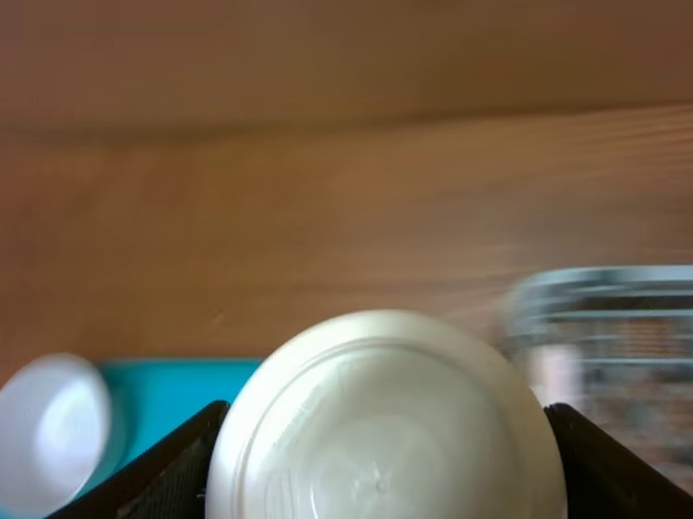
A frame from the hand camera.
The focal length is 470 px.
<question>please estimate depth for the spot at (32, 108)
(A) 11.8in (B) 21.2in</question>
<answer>B</answer>
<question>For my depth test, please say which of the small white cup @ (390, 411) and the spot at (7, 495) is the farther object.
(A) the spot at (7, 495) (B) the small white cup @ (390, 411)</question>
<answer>A</answer>
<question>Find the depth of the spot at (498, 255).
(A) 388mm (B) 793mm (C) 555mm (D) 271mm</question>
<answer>A</answer>
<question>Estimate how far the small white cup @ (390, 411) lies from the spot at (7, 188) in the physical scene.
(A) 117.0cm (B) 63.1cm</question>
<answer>B</answer>
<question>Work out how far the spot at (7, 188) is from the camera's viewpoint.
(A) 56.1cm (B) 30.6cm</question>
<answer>A</answer>
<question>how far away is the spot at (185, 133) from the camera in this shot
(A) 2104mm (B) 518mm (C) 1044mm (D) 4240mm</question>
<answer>B</answer>
